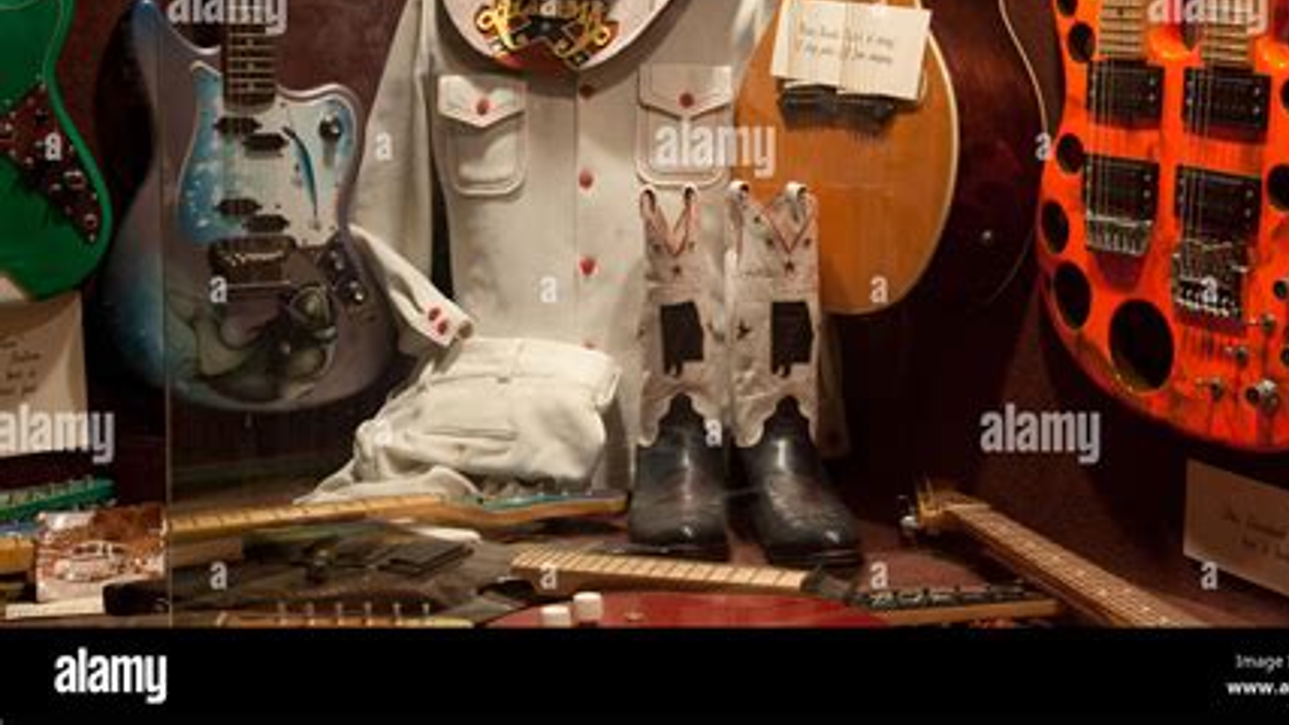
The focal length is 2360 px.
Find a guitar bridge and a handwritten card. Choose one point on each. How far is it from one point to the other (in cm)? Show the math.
Guitar bridge: at (837, 107), depth ≈ 229.4 cm
Handwritten card: at (852, 46), depth ≈ 228.6 cm
Difference across the image ≈ 6.0 cm
Depth difference = 229.4 - 228.6 = 0.8 cm
Distance = sqrt(difference across the image^2 + depth difference^2) = sqrt(6.0^2 + 0.8^2) = 6.1 cm
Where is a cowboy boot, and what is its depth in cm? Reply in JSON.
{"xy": [783, 382], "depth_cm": 229.0}
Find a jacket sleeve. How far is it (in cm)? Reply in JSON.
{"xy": [403, 140], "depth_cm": 235.1}
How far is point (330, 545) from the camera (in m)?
2.210
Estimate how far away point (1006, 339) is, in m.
2.333
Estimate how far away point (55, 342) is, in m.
2.607
